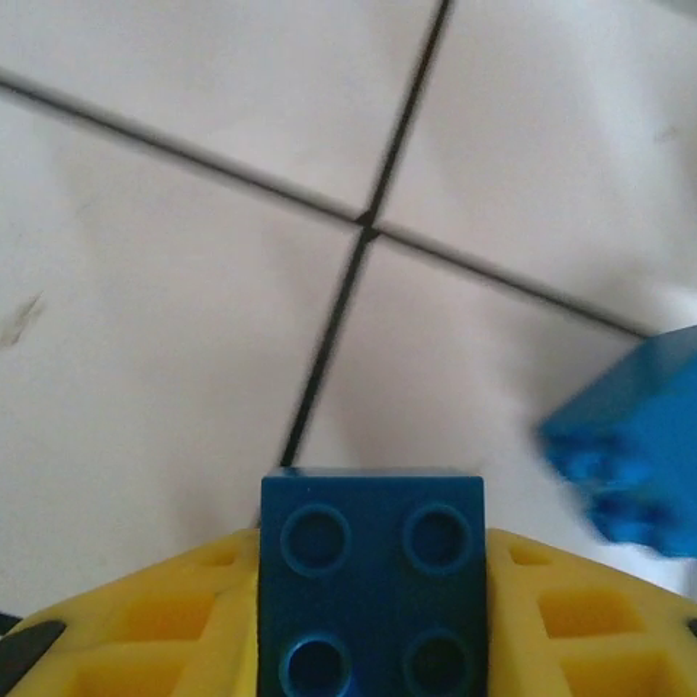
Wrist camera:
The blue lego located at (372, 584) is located 0.5 inches from the end effector's fingertips.
